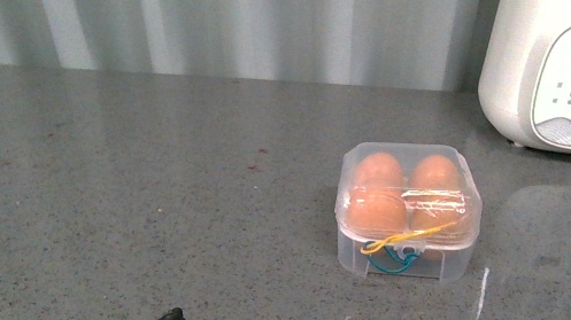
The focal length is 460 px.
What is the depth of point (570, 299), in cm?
31.7
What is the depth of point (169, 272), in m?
0.321
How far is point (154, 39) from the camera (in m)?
0.732
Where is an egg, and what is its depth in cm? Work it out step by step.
Position in the image: (378, 168)
Edges: (355, 167), (402, 170)
Size in pixels = sqrt((402 - 355)**2 + (170 - 167)**2) = 47 px
Real size ~ 3.6 cm
Distance from the camera = focal length * real size / size in pixels = 460 * 3.6 / 47 = 35.2 cm
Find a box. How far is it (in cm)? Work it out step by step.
Position in the image: (409, 204)
Edges: (335, 205), (480, 216)
Size in pixels = sqrt((480 - 335)**2 + (216 - 205)**2) = 145 px
Real size ~ 9.8 cm
Distance from the camera = focal length * real size / size in pixels = 460 * 9.8 / 145 = 31.1 cm
